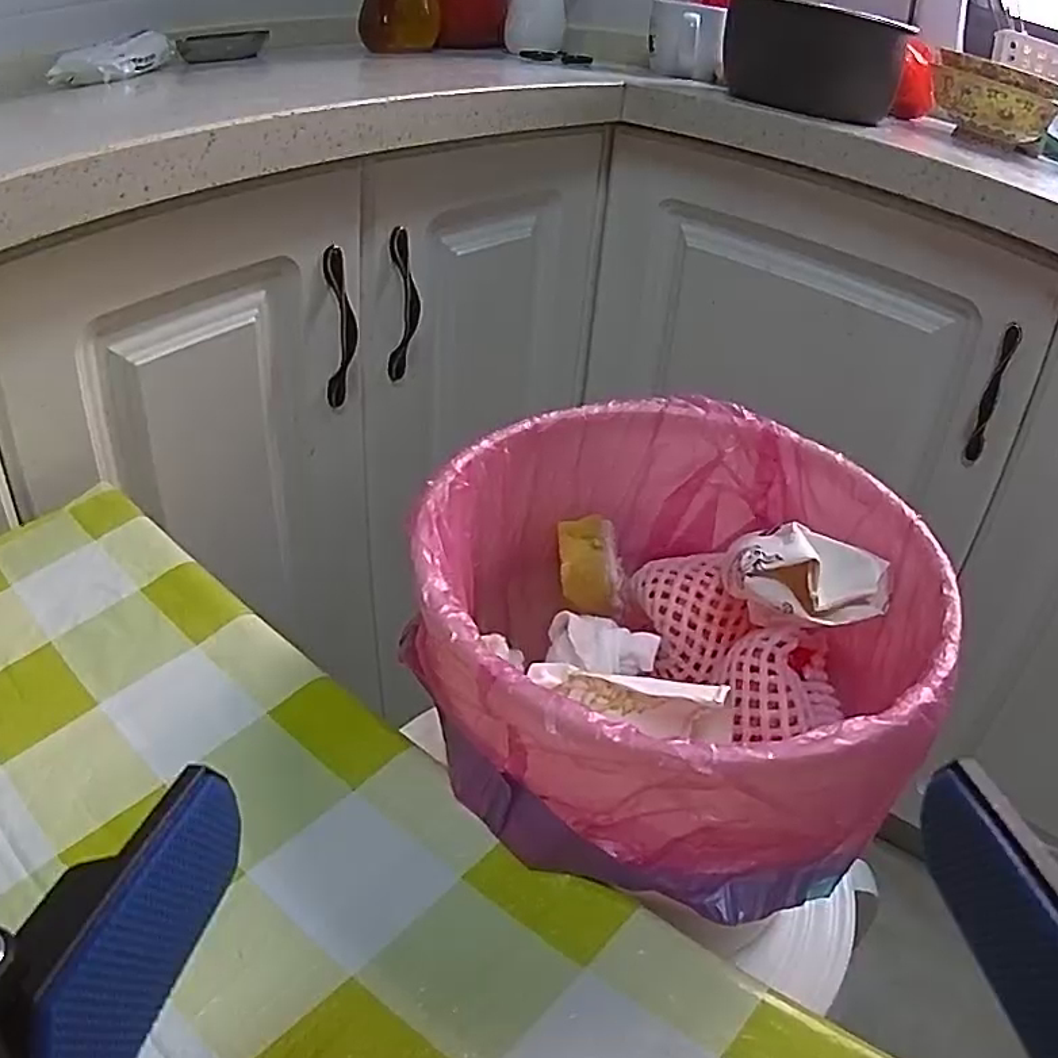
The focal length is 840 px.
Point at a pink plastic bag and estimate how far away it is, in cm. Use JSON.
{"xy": [738, 832], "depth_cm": 28.8}
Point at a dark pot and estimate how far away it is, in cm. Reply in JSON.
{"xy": [798, 57], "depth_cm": 61.7}
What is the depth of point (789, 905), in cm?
33.2
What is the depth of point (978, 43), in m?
0.962
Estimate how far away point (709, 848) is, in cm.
29.5
